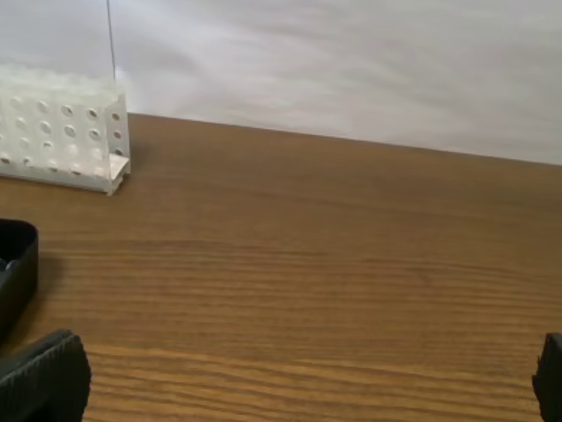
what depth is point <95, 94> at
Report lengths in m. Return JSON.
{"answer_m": 0.427}
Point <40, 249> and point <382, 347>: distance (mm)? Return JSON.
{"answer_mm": 277}
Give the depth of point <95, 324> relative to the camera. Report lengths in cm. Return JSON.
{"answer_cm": 32.2}
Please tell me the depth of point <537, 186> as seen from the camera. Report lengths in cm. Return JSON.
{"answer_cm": 57.7}
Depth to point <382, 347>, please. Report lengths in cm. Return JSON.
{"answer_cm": 32.7}
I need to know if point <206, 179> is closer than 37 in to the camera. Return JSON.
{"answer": true}
